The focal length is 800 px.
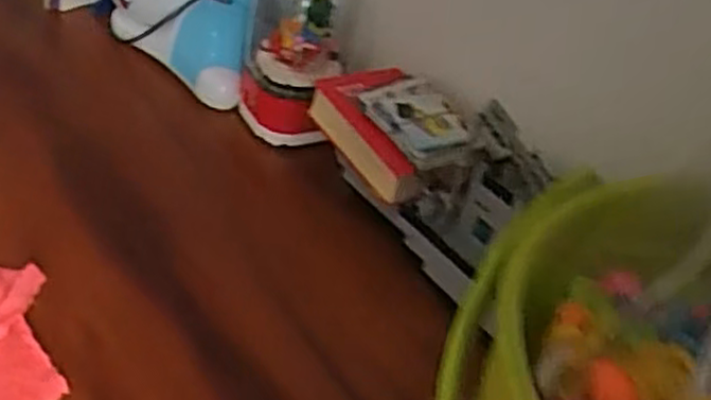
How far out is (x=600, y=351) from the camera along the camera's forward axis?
340 mm

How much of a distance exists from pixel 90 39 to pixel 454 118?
18.87 inches

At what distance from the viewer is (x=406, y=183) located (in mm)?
639

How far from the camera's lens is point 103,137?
81.4 centimetres

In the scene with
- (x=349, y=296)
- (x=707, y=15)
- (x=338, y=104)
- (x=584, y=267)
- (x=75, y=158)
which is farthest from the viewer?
(x=707, y=15)

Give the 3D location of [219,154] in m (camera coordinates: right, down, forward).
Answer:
(-0.135, -0.045, 0.781)

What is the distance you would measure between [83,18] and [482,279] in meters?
0.73

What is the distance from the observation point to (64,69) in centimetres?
89.0

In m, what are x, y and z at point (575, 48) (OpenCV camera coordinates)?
(0.234, -0.163, 0.878)

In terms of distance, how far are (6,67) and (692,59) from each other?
0.78m

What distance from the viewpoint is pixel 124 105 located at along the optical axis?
0.84 metres

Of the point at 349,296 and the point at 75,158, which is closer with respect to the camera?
the point at 349,296

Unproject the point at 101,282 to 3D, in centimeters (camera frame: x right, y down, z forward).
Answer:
(-20.2, 6.6, 61.8)

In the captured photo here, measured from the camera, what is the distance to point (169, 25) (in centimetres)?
84.3

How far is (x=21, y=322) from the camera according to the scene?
1.790ft

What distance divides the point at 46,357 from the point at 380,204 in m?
0.29

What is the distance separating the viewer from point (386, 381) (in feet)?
1.86

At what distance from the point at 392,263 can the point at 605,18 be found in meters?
0.38

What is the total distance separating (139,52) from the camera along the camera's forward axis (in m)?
0.87

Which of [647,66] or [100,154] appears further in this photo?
[647,66]

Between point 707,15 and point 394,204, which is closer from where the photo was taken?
point 394,204

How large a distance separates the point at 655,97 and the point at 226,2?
515mm

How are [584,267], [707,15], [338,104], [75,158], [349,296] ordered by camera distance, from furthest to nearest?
[707,15]
[75,158]
[338,104]
[349,296]
[584,267]
